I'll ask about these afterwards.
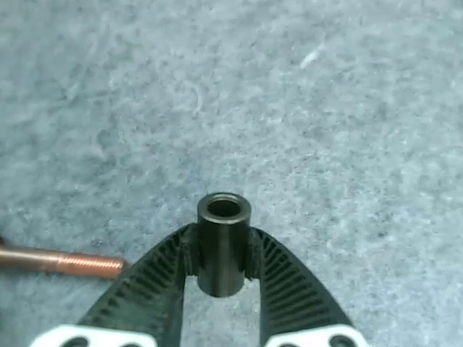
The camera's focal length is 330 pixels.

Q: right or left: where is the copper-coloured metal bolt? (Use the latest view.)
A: left
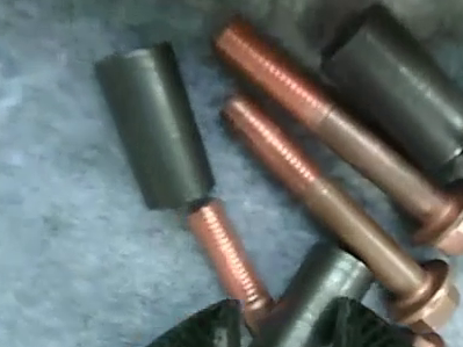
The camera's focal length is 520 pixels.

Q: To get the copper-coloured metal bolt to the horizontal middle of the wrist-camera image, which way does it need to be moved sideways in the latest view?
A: left
